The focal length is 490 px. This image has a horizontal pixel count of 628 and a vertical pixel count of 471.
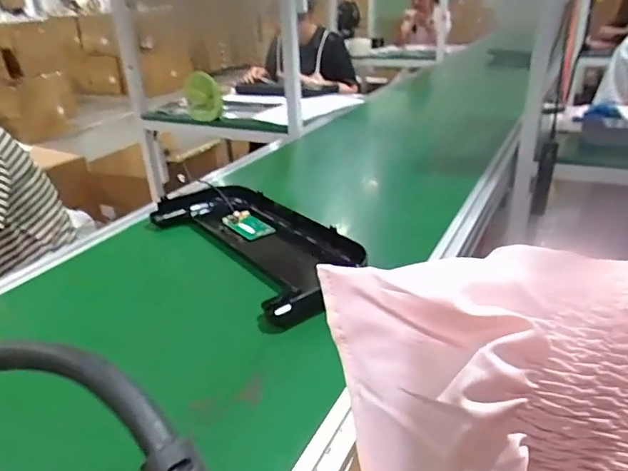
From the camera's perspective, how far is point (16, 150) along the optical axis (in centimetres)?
98.8

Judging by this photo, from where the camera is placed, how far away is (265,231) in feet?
3.100

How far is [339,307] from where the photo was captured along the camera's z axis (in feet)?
0.724

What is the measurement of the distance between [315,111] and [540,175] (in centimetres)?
108.1

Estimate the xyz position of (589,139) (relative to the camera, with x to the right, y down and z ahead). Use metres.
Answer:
(0.758, -0.265, 1.350)

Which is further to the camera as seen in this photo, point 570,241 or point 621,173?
point 570,241

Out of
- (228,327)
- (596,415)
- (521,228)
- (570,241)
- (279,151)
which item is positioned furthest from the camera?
(570,241)

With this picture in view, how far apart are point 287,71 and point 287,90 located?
0.083 metres

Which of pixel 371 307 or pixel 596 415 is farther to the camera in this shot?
pixel 371 307

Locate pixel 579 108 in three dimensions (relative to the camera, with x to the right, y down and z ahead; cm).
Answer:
(86.0, -41.3, 159.0)

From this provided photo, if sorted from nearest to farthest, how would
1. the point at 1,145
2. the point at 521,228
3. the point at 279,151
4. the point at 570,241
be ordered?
the point at 1,145 < the point at 521,228 < the point at 279,151 < the point at 570,241

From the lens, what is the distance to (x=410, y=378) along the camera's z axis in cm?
20.3

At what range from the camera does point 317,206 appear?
2.031m

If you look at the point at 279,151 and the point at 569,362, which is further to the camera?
the point at 279,151

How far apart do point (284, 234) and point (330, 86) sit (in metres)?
1.504

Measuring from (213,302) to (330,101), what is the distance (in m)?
1.587

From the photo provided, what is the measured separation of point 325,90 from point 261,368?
1697 mm

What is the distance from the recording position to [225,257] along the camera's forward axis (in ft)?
2.812

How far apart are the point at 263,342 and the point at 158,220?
0.395 m

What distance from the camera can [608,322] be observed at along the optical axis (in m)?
0.178

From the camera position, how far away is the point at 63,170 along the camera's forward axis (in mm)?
2593

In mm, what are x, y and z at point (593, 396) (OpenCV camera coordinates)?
(97, 56, 170)

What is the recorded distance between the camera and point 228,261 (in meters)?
0.846
